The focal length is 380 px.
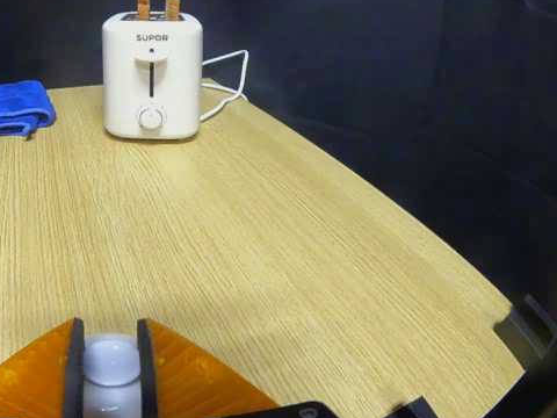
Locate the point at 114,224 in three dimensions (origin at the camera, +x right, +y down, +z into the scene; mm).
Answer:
(-147, 18, 314)

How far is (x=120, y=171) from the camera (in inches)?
15.75

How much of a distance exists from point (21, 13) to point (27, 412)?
686mm

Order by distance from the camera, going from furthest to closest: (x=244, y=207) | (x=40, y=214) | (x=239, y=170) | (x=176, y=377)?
(x=239, y=170) → (x=244, y=207) → (x=40, y=214) → (x=176, y=377)

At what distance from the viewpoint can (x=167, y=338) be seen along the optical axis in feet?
0.441

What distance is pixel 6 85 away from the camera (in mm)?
489

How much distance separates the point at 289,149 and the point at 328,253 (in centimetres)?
24.1

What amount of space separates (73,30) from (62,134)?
26.0 cm

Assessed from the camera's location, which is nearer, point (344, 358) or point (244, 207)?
point (344, 358)

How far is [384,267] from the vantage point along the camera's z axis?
1.130 feet

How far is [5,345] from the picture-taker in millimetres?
176

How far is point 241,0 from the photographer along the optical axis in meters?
0.678

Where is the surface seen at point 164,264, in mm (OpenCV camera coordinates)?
(-89, 51, 289)

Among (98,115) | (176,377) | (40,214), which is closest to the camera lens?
(176,377)

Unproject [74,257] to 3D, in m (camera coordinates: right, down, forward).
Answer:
(-0.159, 0.048, 0.266)

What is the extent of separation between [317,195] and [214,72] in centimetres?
49.9

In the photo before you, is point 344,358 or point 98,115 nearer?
point 344,358

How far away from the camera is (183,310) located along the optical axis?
0.827ft

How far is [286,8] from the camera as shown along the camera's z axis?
2.465 ft

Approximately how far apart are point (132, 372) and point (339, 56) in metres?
0.844

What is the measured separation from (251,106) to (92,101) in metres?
0.299

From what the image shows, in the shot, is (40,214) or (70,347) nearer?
(70,347)

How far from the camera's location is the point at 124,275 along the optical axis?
0.265 m
